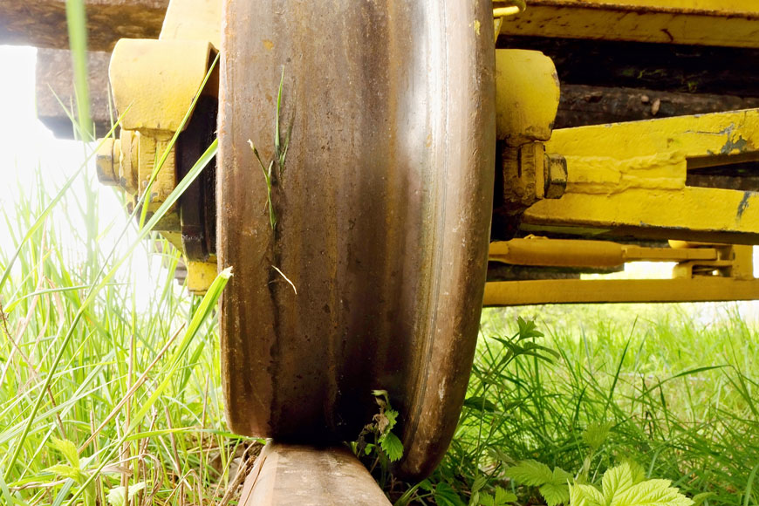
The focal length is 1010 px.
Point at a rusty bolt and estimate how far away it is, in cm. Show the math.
Location: (106, 163)
Opposite edges: (104, 139), (108, 185)
Apparent size = √((108 − 104)² + (185 − 139)²) = 46 px
Physical size ≈ 2.5 cm
Distance = focal length × physical size / apparent size = 1010 × 2.5 / 46 = 54.9 cm
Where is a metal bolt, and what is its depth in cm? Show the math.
Location: (128, 161)
Opposite edges: (127, 130), (128, 193)
Apparent size = √((128 − 127)² + (193 − 130)²) = 63 px
Physical size ≈ 3.3 cm
Distance = focal length × physical size / apparent size = 1010 × 3.3 / 63 = 52.9 cm
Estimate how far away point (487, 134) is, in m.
0.470
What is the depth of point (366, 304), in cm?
50.8
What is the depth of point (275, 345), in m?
0.502
